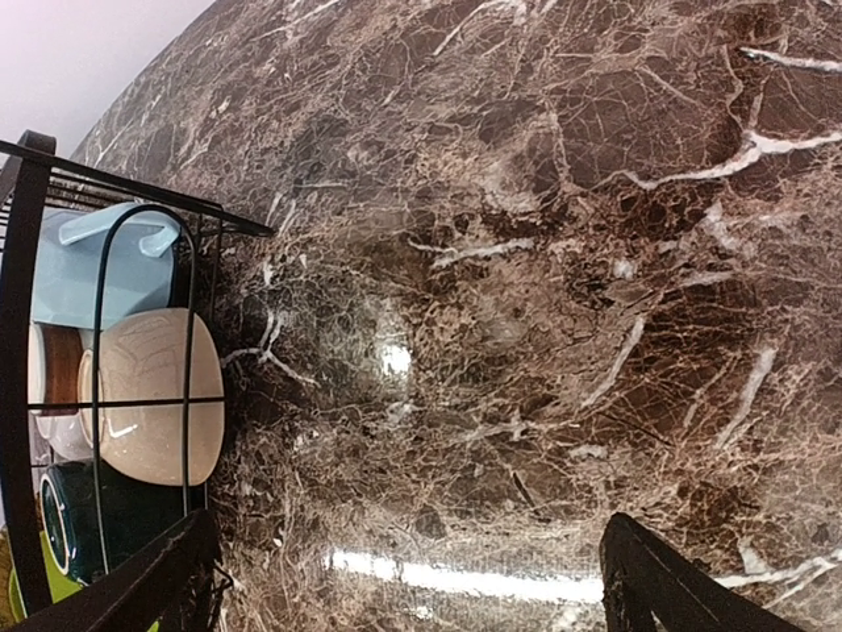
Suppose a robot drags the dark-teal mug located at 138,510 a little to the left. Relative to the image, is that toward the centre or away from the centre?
Away from the centre.
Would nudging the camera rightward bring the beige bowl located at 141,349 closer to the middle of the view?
No.
